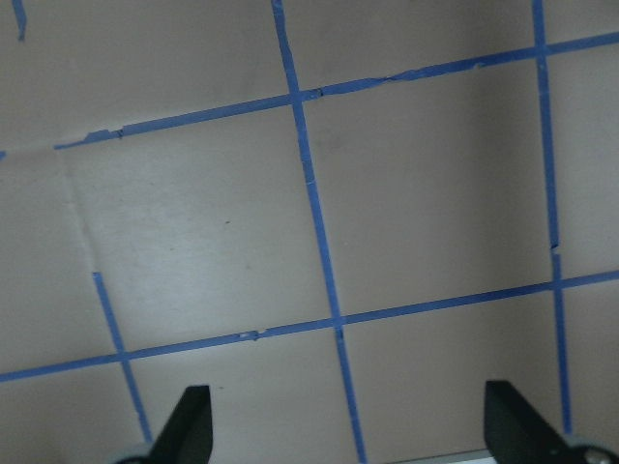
Say the depth of pixel column 300, row 290. Round it.
That's 0.49 m.
Say the depth of pixel column 238, row 80. Round it.
That's 0.44 m.
Say the depth of pixel column 80, row 239. Round it.
That's 0.48 m.
Say the depth of pixel column 159, row 23. Round it.
That's 0.43 m.
Say the depth of pixel column 337, row 248. Round it.
That's 0.48 m.
Say the depth of pixel column 35, row 291. Round it.
That's 0.49 m.
